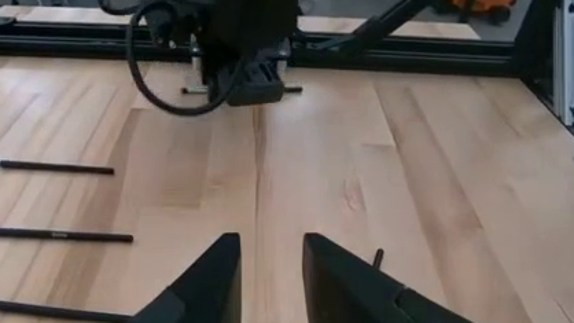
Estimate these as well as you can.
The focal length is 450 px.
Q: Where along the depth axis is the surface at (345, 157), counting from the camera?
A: 43.1 centimetres
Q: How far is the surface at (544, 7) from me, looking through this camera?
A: 54.9 centimetres
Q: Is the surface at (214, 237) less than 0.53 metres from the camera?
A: Yes
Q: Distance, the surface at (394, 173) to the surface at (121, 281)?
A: 25.5 centimetres
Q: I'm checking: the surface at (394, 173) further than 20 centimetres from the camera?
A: Yes
